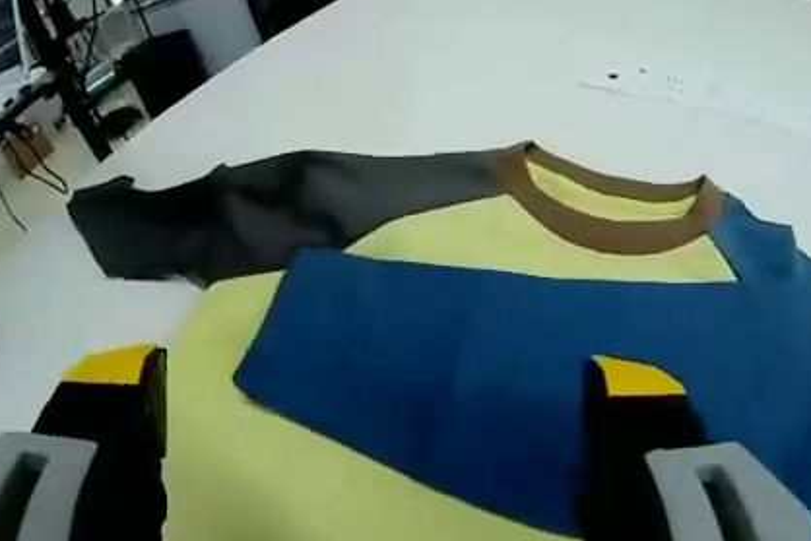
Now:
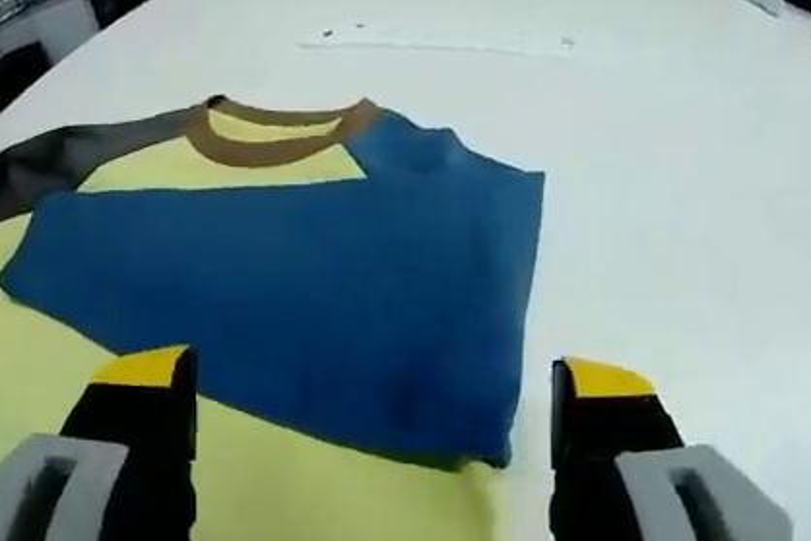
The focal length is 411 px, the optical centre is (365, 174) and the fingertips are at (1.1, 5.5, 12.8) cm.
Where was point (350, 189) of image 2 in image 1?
[726, 295]
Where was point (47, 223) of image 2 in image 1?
[311, 297]
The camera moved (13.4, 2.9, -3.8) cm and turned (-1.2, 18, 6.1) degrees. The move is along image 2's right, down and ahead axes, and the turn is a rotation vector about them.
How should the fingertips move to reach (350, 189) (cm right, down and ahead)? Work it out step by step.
Match in image 1: (726, 295)
Lens distortion: too large to triangulate
Depth ≈ 21.4 cm
Right of the camera = (x - centre x) * depth / focal length = (350 - 365) * 21.4 / 411 = -0.8 cm
Down from the camera = (y - centre y) * depth / focal length = (189 - 174) * 21.4 / 411 = 0.8 cm
From the fingertips = (right, down, depth) - fingertips = (-0.8, 0.8, 21.4) - (1.1, 5.5, 12.8) = (-1.9, -4.7, 8.6) cm
Between the fingers? no
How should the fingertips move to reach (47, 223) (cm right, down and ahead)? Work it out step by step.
Match in image 1: (311, 297)
Lens distortion: too large to triangulate
Depth ≈ 21.5 cm
Right of the camera ≈ -21.5 cm
Down from the camera ≈ 3.4 cm
From the fingertips = (right, down, depth) - fingertips = (-21.5, 3.4, 21.5) - (1.1, 5.5, 12.8) = (-22.6, -2.1, 8.7) cm
Between the fingers? no
